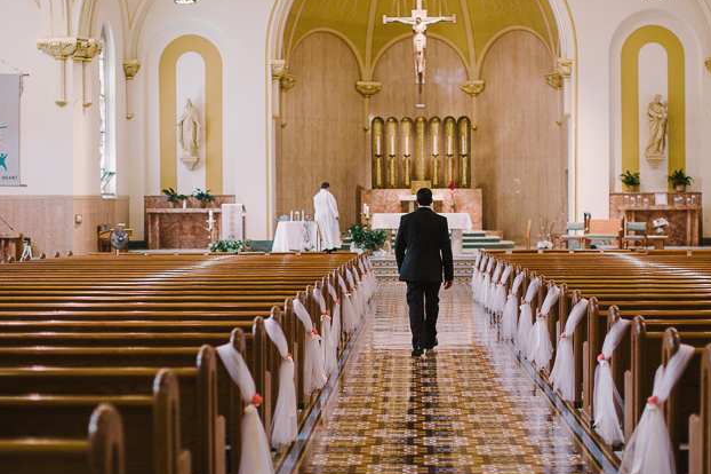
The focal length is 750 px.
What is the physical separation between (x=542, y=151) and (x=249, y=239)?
7.58m

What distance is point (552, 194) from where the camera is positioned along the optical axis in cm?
1830

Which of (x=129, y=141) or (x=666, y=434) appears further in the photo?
(x=129, y=141)

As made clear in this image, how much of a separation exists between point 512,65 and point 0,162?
12.2 m

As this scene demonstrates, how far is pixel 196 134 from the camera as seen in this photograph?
1707 cm

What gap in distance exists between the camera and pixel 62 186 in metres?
14.1

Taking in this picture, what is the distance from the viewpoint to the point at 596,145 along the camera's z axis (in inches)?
646

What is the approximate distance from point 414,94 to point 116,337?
17.6 meters

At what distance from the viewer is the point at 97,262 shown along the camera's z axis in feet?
29.2

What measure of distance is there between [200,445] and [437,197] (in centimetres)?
1702

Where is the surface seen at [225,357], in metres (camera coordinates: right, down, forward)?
(-0.51, 0.47, 3.00)

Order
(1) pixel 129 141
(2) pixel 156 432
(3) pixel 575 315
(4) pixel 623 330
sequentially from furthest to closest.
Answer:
(1) pixel 129 141 → (3) pixel 575 315 → (4) pixel 623 330 → (2) pixel 156 432

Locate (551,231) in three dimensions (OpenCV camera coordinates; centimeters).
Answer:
(476, -13, 1814)

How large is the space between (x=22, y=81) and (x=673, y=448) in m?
13.7

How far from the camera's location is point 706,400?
107 inches

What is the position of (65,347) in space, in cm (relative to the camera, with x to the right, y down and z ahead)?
(-122, 46, 323)

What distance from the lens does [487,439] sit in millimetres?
4294

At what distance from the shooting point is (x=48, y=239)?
14.2m

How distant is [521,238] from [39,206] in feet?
37.2

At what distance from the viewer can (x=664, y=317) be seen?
412 cm

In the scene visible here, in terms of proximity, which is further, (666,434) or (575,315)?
(575,315)

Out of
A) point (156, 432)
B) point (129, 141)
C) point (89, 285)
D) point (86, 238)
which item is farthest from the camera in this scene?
point (129, 141)

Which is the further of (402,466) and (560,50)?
(560,50)
